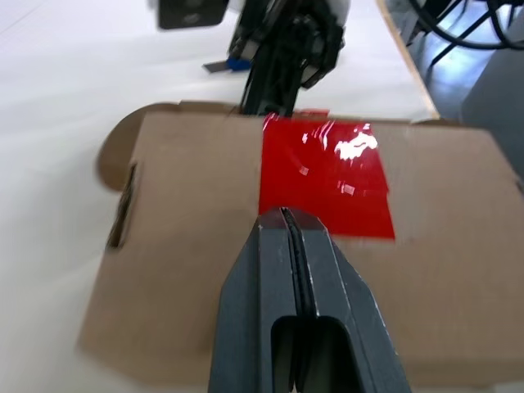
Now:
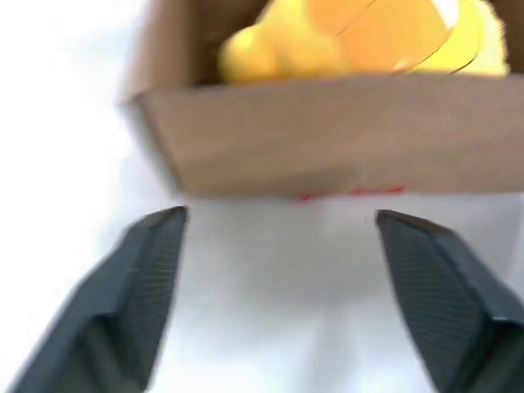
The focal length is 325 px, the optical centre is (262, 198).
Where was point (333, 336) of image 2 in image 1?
out of view
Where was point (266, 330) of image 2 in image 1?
out of view
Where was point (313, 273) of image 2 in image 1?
out of view
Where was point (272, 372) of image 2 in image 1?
out of view
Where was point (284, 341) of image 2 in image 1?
out of view
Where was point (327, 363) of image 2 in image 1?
out of view
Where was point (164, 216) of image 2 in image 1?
on the gripper
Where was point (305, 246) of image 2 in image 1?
out of view
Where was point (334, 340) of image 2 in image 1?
out of view
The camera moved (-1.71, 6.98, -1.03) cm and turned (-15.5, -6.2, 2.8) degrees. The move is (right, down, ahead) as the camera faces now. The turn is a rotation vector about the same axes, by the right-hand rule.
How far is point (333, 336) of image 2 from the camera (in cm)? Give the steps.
Match in image 1: out of view, so can't triangulate
Depth by eye ≈ 11.9 cm
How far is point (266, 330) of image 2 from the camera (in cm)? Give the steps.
Match in image 1: out of view, so can't triangulate
Depth by eye ≈ 12.0 cm
